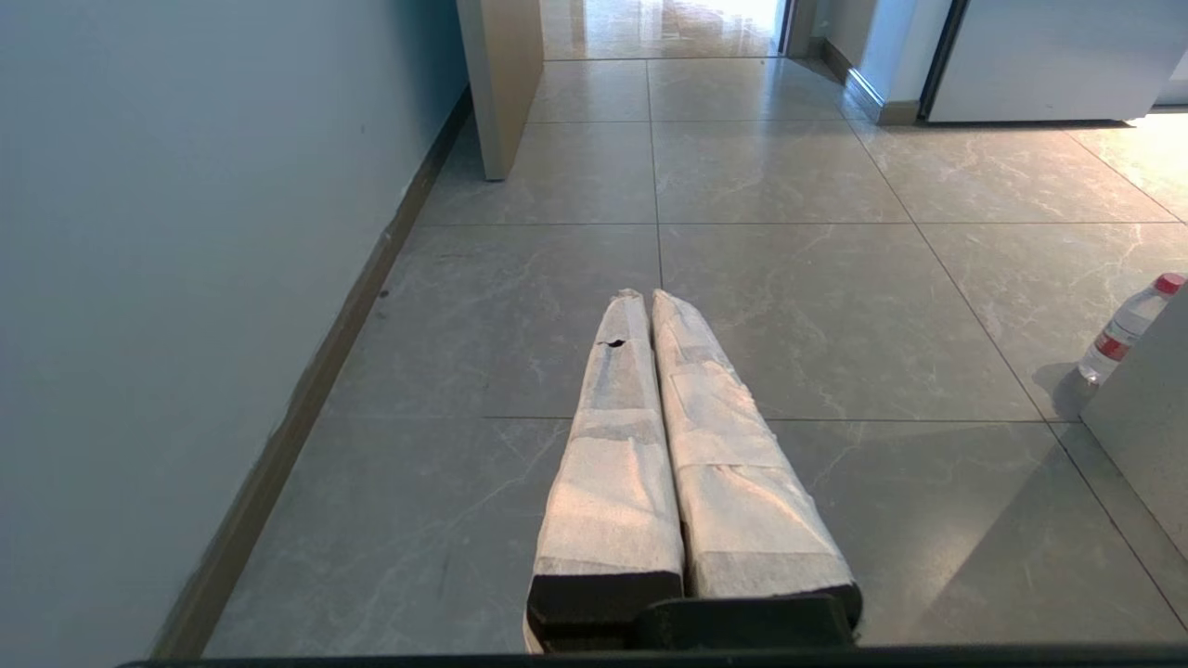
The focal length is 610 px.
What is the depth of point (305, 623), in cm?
75.8
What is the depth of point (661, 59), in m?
2.321
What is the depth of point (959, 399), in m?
1.003
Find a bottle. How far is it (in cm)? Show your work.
Pixel: (1128, 326)
Edge pixels: (1083, 379), (1171, 272)
Apparent size = sqrt((1171 - 1083)^2 + (379 - 272)^2) = 139 px
Physical size: about 21.0 cm
Depth = focal length * physical size / apparent size = 610 * 21.0 / 139 = 92.2 cm
